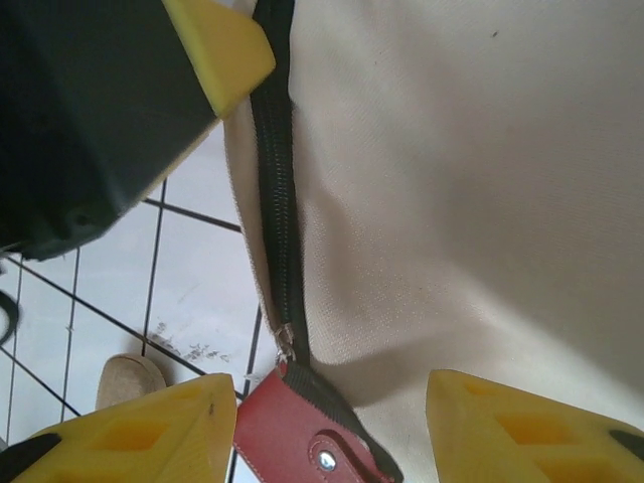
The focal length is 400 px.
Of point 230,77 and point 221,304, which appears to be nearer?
point 230,77

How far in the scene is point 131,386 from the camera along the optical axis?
254 mm

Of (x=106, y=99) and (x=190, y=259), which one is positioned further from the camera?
(x=190, y=259)

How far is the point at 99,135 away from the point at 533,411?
0.110 meters

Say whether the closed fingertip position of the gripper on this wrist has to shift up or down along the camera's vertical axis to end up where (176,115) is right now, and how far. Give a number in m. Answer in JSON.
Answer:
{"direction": "up", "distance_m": 0.068}

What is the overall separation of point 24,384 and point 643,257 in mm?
500

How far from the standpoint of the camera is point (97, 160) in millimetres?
96

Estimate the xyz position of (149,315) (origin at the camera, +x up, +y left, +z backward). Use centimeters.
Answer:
(-5.0, 12.5, -28.6)

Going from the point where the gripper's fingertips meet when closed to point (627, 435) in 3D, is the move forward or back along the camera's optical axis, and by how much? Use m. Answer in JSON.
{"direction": "back", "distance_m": 0.032}

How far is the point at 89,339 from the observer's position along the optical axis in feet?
1.080

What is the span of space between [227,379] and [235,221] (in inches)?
6.33

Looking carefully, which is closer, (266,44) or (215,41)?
(215,41)

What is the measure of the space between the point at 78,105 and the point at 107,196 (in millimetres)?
22

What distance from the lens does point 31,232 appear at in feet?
0.319

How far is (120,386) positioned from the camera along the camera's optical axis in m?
0.257

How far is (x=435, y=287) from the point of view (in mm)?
150

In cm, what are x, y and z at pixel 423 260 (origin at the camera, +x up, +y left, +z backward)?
(-0.5, -3.9, -15.2)

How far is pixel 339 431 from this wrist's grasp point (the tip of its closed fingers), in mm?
111

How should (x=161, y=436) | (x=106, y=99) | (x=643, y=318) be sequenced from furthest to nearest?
(x=643, y=318) → (x=106, y=99) → (x=161, y=436)

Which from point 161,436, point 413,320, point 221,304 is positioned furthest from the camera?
point 221,304

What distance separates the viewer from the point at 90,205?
0.102 m

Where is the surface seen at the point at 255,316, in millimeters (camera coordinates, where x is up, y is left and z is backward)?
(-42, 39, -235)

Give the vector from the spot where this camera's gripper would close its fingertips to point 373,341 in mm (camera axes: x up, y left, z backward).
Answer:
(-5, -19, -71)

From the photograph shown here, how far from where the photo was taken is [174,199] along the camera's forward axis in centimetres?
26.8

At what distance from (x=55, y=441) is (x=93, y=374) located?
31.4 cm

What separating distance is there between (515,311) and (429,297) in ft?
0.100

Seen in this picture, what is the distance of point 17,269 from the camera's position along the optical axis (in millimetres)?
393
